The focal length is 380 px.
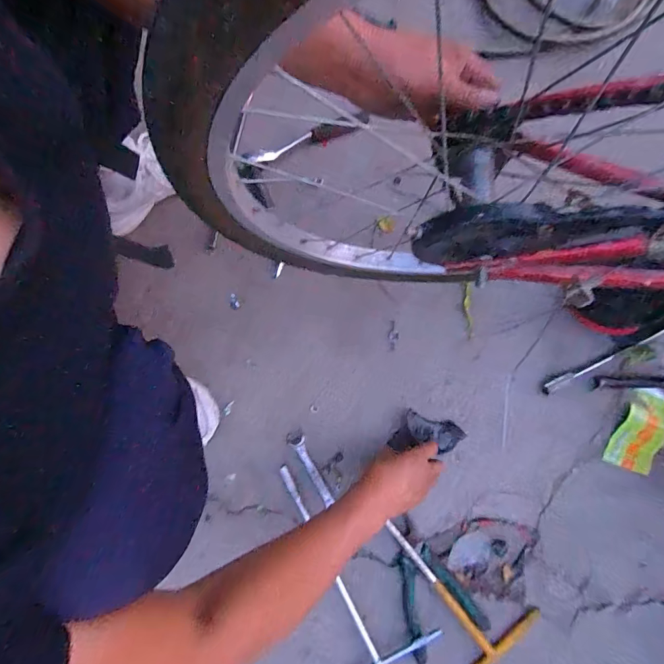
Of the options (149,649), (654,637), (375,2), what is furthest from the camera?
(654,637)

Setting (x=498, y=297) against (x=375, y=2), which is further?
(x=498, y=297)

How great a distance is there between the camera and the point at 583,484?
571 mm

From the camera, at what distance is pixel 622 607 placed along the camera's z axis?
1.760 ft

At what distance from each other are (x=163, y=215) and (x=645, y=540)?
0.857 meters

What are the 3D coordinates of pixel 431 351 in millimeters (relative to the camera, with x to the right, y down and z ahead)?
(160, 30, 609)

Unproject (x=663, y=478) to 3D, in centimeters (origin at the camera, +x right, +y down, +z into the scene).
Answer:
(48.9, 21.5, 56.1)

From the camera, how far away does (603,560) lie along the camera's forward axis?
1.805 feet

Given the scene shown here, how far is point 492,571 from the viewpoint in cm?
55.1

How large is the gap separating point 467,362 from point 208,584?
1.506 feet

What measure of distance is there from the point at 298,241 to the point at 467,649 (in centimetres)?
58.7

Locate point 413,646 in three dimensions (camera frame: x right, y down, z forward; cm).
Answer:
(10.8, 41.9, 51.1)

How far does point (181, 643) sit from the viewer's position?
26.4cm

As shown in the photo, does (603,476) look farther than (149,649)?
Yes

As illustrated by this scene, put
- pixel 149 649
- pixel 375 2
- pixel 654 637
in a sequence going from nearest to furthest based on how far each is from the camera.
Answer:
pixel 375 2 → pixel 149 649 → pixel 654 637

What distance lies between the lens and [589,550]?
1.818ft

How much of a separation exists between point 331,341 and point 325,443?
6.23 inches

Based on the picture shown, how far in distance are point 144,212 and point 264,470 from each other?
431mm

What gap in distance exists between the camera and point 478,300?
60.5 cm

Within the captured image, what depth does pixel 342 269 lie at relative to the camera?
0.474 m

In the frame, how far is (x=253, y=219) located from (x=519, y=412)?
1.628 feet

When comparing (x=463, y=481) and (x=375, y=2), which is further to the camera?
(x=463, y=481)

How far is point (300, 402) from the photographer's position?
0.590m
